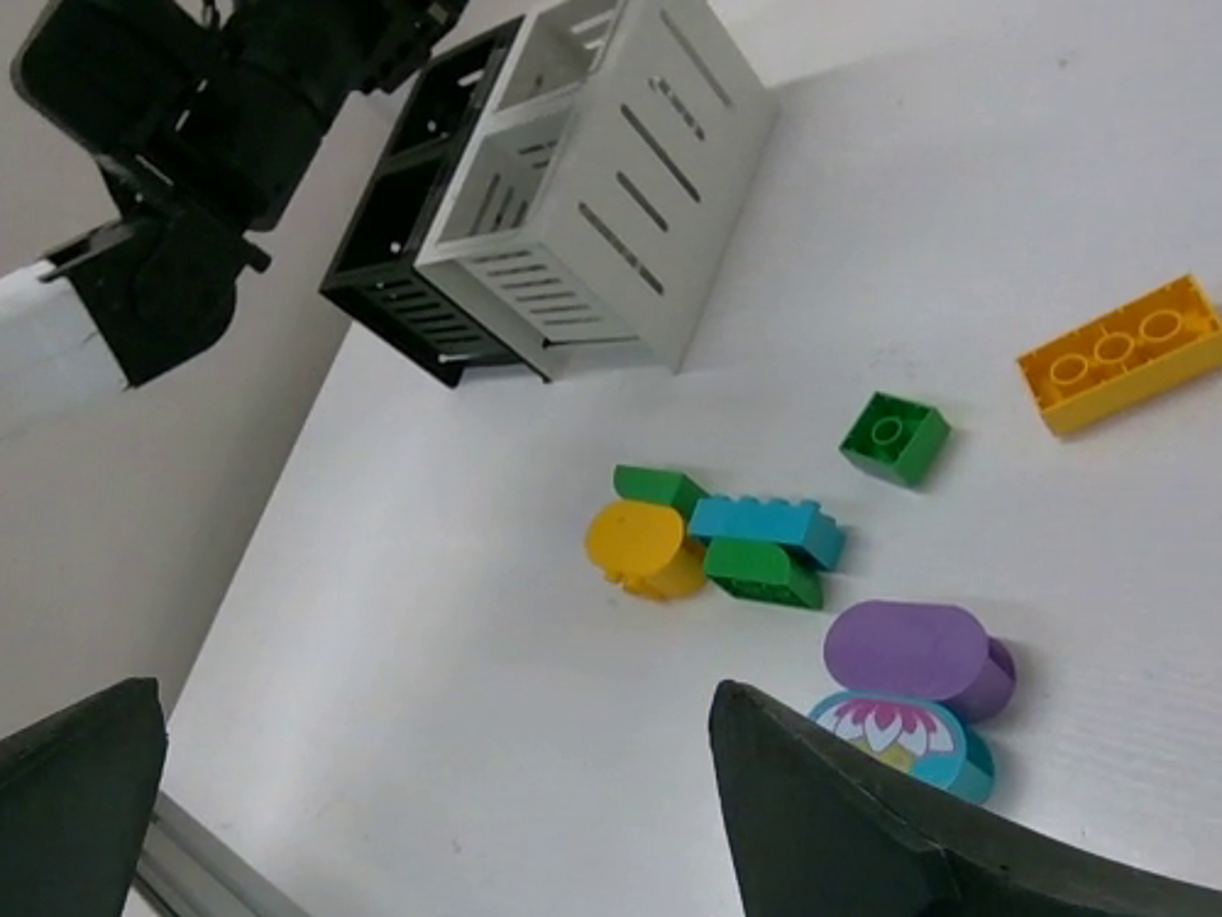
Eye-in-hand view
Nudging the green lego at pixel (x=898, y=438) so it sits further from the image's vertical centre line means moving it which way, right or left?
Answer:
right
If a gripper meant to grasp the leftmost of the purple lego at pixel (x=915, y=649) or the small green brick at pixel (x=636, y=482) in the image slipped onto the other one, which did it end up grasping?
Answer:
the purple lego
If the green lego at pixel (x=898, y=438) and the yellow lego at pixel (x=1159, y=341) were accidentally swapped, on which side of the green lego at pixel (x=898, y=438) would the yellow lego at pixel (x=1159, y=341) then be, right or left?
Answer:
left
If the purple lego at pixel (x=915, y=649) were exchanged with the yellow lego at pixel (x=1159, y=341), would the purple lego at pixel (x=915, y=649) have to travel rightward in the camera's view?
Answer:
yes
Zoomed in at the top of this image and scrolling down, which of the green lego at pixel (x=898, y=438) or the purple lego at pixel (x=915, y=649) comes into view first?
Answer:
the green lego
